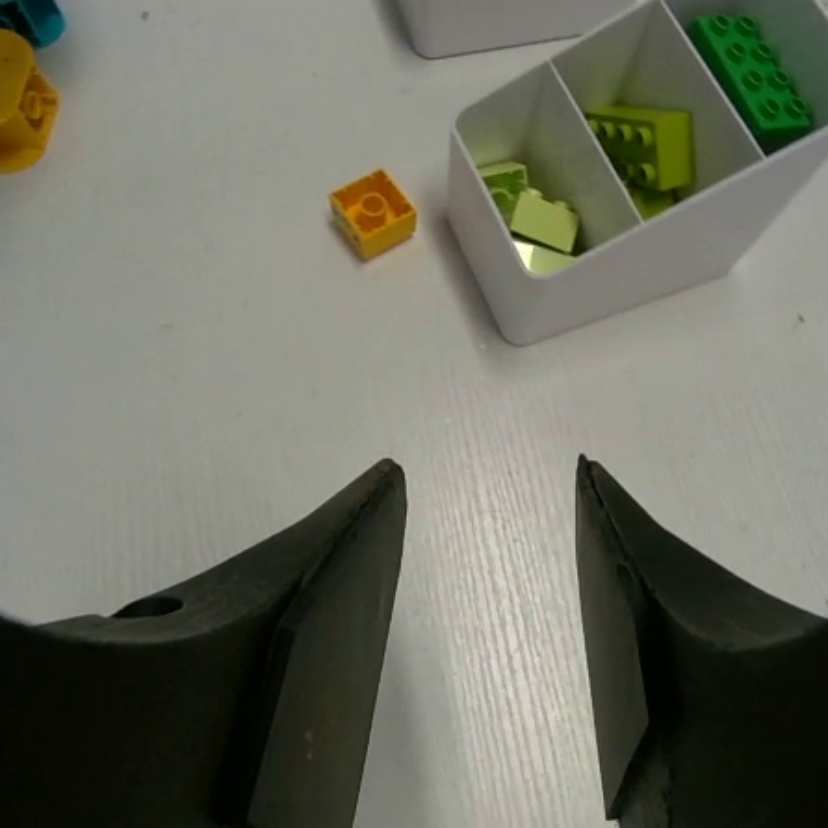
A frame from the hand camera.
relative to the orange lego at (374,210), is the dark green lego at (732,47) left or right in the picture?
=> right
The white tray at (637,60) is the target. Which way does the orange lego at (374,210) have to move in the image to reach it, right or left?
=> right
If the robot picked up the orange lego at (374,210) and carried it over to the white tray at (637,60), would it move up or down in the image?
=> up
